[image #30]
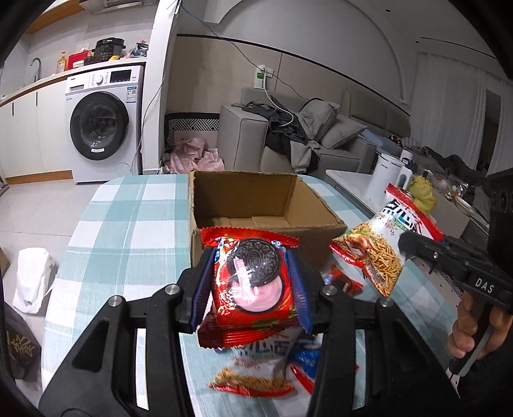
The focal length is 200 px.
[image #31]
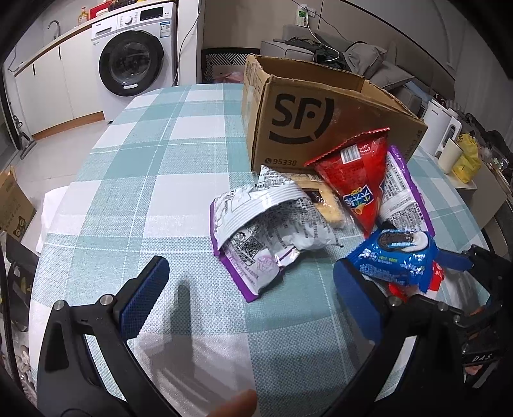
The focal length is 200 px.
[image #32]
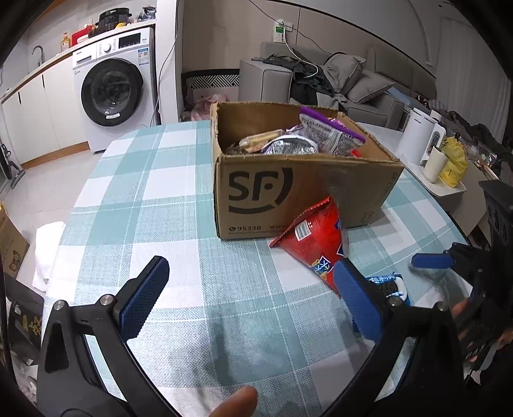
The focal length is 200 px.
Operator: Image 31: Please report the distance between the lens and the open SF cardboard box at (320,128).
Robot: 0.18 m
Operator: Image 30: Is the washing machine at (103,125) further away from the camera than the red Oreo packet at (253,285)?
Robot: Yes
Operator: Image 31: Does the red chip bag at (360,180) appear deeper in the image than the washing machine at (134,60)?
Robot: No
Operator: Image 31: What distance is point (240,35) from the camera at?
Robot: 1.41 m
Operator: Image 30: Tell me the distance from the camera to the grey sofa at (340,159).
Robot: 1.70 m
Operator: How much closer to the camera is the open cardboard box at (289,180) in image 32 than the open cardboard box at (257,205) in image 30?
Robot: 0.23 m
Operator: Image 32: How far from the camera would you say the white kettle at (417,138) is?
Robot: 0.63 m
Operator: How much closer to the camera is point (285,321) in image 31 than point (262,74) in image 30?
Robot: 1.68 m
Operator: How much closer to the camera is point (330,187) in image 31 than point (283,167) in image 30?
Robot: 1.22 m
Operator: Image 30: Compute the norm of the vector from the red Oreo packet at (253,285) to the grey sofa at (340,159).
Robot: 1.85 m
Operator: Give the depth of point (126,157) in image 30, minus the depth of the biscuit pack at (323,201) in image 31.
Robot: 1.10 m
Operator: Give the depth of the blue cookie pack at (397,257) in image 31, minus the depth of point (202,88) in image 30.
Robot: -1.63 m
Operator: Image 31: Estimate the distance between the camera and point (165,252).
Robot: 0.16 m
